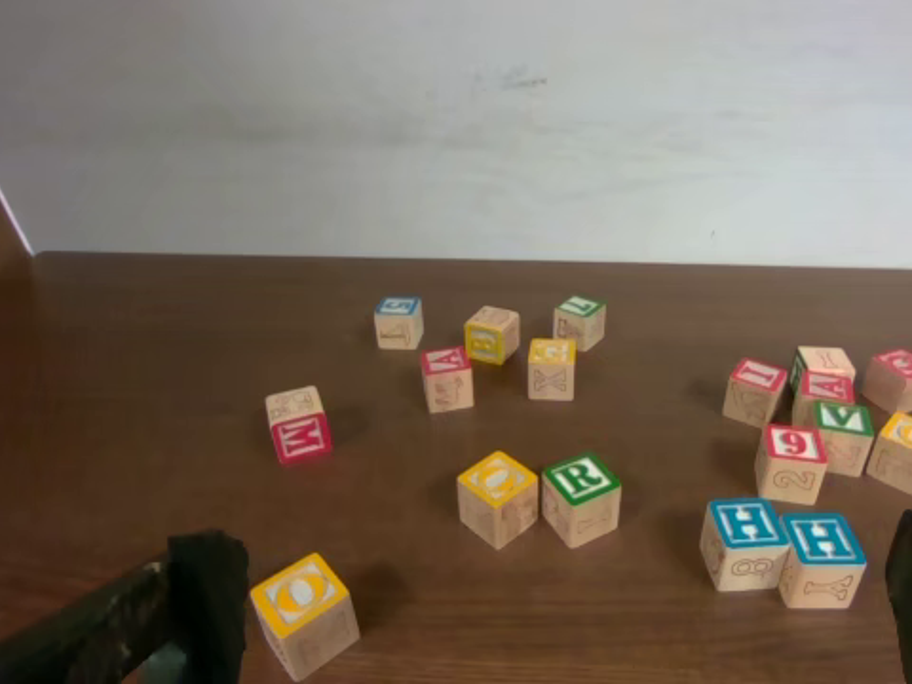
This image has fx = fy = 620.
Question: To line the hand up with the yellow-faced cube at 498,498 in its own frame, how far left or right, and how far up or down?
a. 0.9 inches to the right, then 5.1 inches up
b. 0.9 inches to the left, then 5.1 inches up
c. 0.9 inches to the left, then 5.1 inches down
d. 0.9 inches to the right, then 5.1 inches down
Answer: c

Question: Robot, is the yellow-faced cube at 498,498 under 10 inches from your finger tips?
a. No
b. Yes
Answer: b

